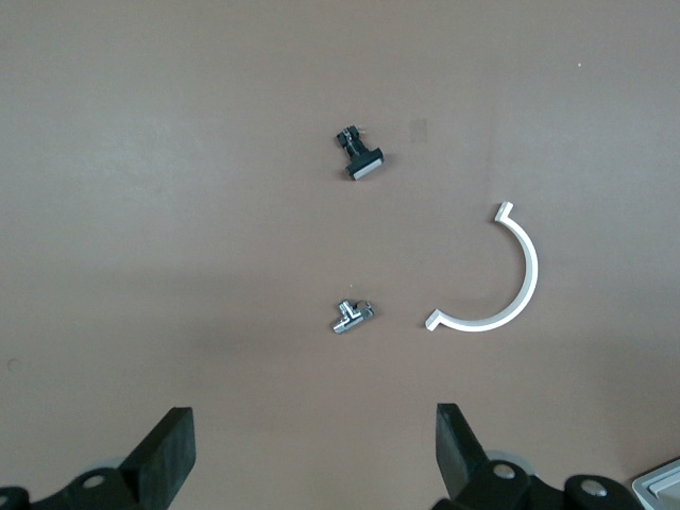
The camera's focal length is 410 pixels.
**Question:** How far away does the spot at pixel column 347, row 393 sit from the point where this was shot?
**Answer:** 23.0 in

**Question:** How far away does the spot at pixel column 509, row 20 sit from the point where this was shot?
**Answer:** 20.2 in

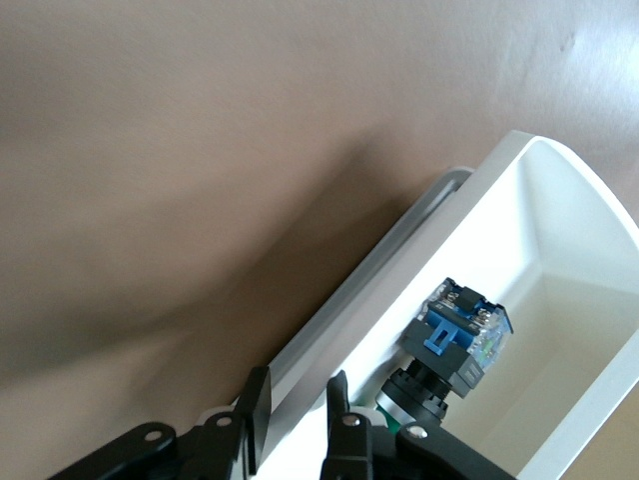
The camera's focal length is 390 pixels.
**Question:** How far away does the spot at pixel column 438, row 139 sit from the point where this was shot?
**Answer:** 10.4 in

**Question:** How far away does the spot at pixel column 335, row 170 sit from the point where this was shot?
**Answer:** 8.9 in

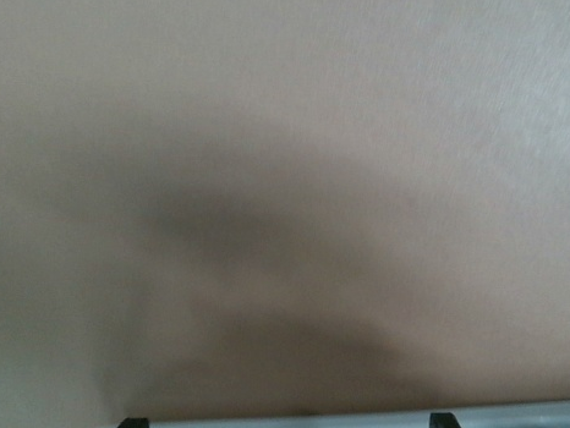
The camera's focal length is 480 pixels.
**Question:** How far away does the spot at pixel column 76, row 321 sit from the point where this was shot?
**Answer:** 8.9 in

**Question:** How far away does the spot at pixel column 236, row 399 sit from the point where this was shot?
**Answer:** 8.4 in

